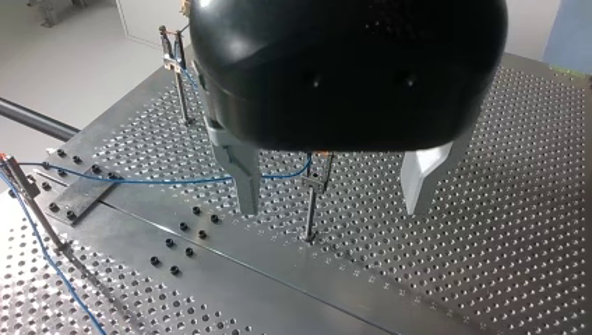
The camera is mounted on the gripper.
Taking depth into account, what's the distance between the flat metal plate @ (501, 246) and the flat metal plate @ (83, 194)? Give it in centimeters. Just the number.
59.0

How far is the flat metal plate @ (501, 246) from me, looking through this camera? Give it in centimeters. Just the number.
59.2

